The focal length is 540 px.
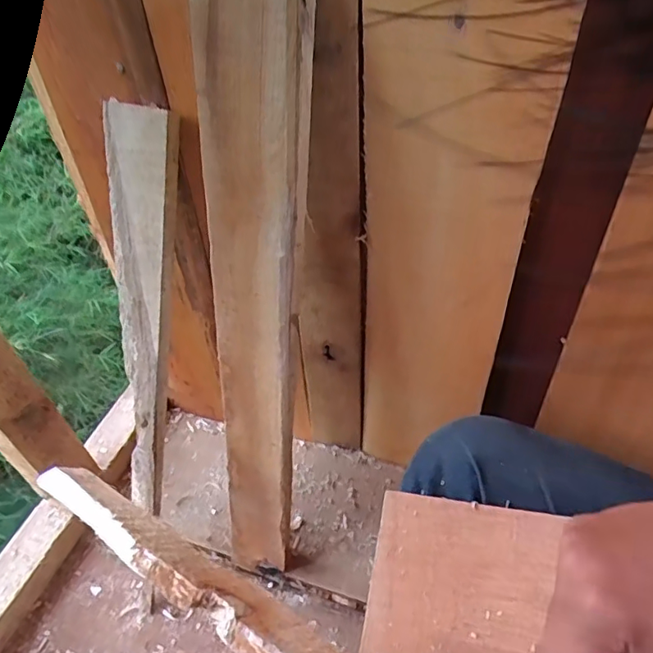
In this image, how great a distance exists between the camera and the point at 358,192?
40.2cm

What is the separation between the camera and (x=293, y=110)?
0.33 m

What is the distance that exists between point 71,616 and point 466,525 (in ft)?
1.38

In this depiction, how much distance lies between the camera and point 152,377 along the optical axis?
17.75 inches

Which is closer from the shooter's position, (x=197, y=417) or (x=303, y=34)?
(x=303, y=34)

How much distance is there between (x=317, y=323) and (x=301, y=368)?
0.08 meters

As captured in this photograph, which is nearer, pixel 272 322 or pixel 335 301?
pixel 272 322

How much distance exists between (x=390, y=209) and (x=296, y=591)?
0.39 metres

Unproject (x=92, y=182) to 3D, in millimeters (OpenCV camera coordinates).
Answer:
(-203, -125, 470)

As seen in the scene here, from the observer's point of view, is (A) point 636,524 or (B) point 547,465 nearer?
(A) point 636,524

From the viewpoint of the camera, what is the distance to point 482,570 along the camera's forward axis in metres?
0.34

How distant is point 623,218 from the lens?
0.36 metres

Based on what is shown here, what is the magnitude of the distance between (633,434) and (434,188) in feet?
0.95

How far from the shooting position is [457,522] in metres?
0.36

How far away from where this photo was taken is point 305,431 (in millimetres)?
654

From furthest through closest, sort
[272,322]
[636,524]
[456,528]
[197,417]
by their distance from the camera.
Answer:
[197,417]
[272,322]
[456,528]
[636,524]

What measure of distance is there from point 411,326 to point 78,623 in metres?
0.44

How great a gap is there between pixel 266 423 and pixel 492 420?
0.18m

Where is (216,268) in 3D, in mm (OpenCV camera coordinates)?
(-80, -42, 395)

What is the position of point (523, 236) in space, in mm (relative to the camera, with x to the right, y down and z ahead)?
(142, -65, 390)

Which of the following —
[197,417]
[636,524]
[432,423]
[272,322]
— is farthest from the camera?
[197,417]

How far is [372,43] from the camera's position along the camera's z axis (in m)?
0.33

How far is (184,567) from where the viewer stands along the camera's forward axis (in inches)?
12.91
